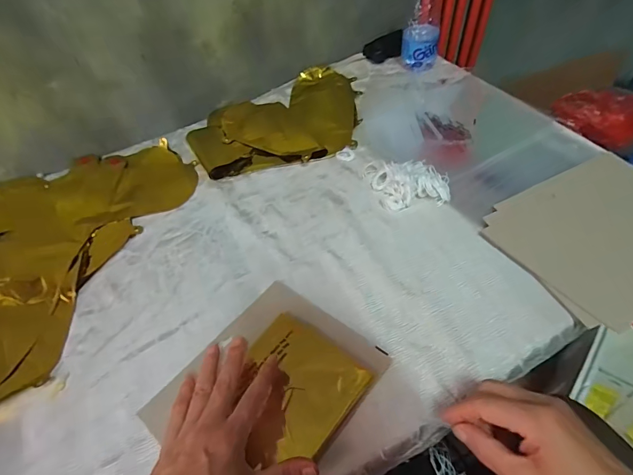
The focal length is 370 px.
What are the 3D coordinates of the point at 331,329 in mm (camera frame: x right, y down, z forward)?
(16, 97, 396)

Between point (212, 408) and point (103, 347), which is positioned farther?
point (103, 347)

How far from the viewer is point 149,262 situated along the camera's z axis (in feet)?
1.613

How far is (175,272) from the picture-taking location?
0.477 meters

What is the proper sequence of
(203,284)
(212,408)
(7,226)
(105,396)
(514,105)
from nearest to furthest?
1. (212,408)
2. (105,396)
3. (203,284)
4. (7,226)
5. (514,105)

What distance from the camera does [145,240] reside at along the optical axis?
1.691 ft

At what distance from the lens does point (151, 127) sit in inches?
25.02

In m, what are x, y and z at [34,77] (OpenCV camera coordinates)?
(-0.391, -0.222, 0.519)

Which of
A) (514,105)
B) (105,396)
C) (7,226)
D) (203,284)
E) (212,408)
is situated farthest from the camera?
(514,105)

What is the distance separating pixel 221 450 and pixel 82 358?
0.218 metres

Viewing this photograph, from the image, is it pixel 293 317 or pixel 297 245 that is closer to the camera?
pixel 293 317

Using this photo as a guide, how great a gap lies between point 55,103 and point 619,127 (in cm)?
125.7

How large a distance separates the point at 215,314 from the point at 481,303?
11.53 inches

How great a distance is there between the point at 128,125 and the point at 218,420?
516 mm

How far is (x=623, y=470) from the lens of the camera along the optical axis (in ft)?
0.801

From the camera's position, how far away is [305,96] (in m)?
0.692

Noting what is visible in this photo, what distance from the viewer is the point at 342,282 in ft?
1.442

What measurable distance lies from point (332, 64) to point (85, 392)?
26.49 inches

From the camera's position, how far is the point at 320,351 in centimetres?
37.7

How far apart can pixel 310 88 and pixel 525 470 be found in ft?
2.125

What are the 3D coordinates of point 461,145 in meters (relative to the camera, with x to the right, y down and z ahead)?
(0.216, -0.136, 0.556)

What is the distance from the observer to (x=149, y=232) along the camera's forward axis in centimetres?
52.4

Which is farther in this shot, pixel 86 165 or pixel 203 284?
pixel 86 165
